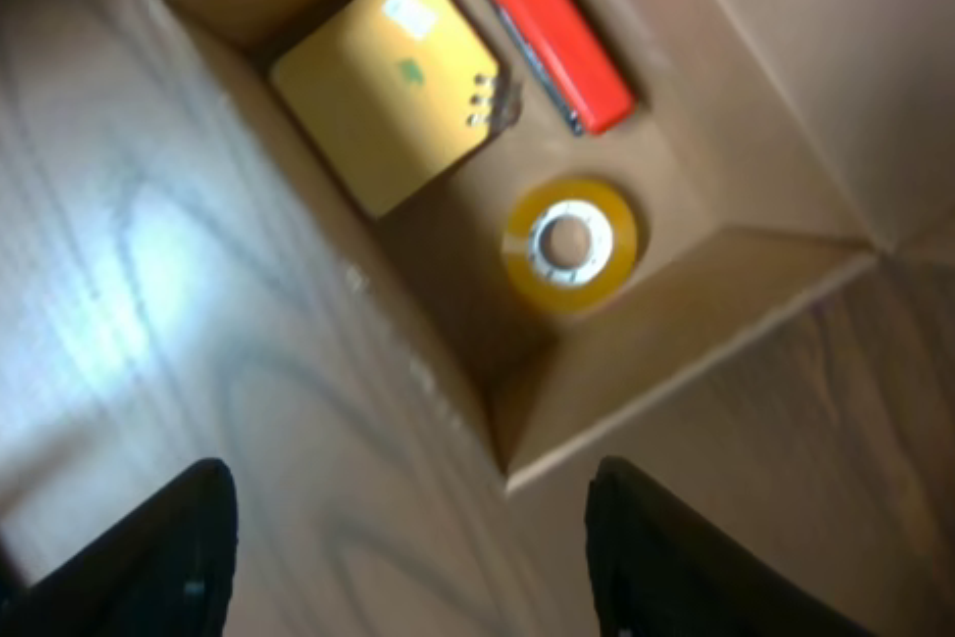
Is it wrong to say the tape roll isn't to the right of the notepad? -> yes
If the notepad were pushed sideways until it fit snugly against the tape roll, which way would it travel in the photo, left or right? -> right
